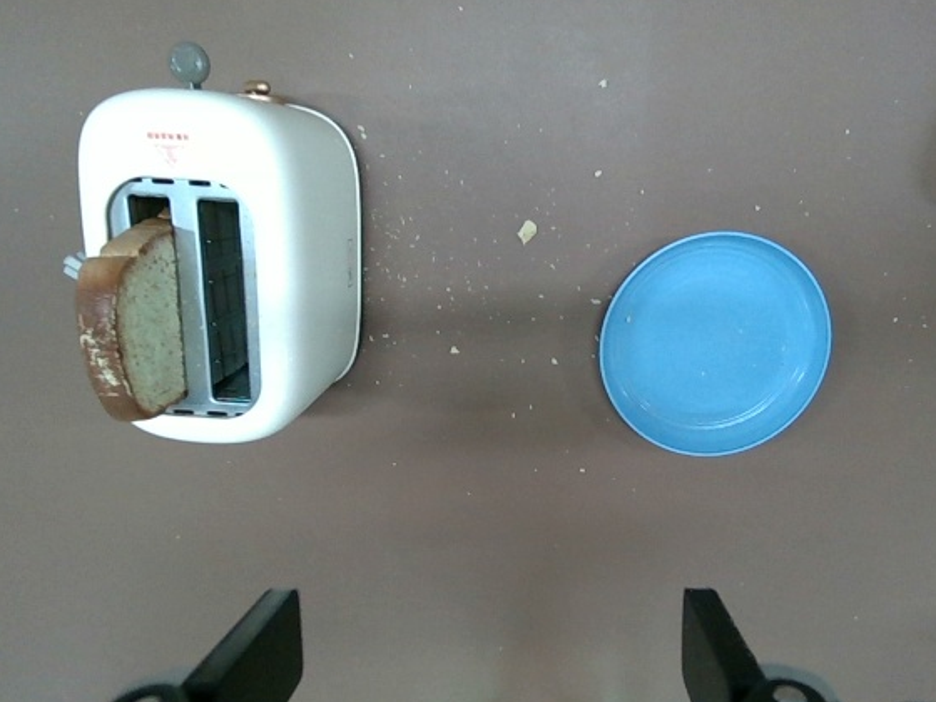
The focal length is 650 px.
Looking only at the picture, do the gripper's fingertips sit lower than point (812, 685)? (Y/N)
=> N.
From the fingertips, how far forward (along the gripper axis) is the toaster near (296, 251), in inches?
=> 9.8 inches ahead.
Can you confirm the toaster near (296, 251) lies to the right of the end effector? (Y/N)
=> N
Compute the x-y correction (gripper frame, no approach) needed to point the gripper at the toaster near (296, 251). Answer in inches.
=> Shift 5.5 inches left and 4.2 inches up.
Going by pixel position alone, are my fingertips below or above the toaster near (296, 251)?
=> In the picture, the fingertips are below the toaster near (296, 251).
